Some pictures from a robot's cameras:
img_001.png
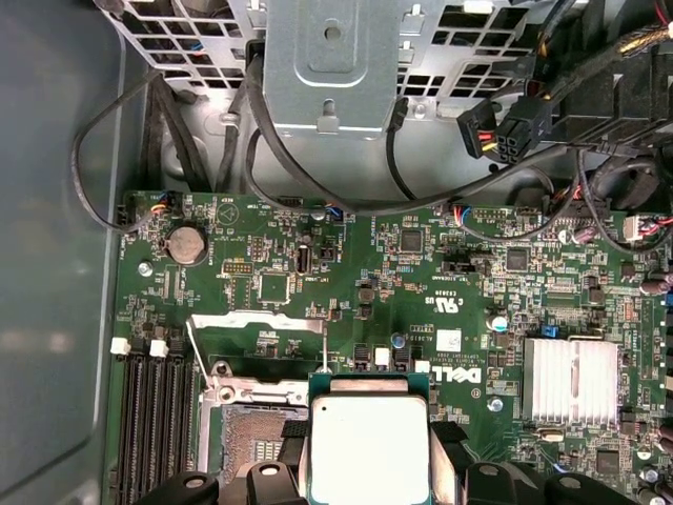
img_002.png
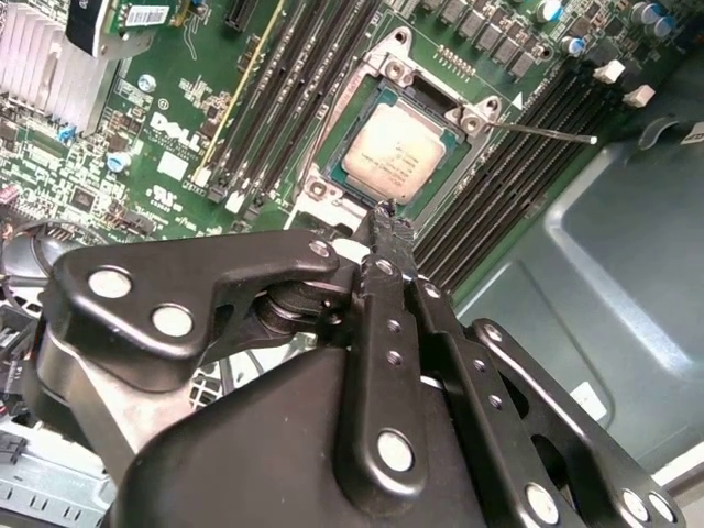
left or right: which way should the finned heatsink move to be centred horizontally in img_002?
Right

